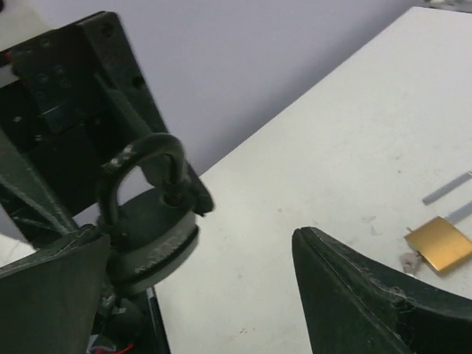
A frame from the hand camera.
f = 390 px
Which side of the brass padlock seen at <437, 240>, right or left in the camera view, faces away from the black padlock seen at <149, 226>? -> right
If a robot that mixes up left and right were told to grab the one on the right in this view, which of the curved black shackle or the brass padlock seen at <437, 240> would it grab? -> the curved black shackle
Bucketing x into two bins where bin 0 is the right half, which does the curved black shackle fall in, column 1 or column 0? -> column 1
A rope from the camera is just long enough to reach the curved black shackle. Would it reach the brass padlock seen at <437, 240> too? -> no
If this photo were turned upside down, which would then appear lower in it: the curved black shackle or the brass padlock seen at <437, 240>? -> the curved black shackle
Cropping slivers off the image's lower edge, which object is lost sooner, the black padlock seen at <149, 226> or the curved black shackle? -> the black padlock
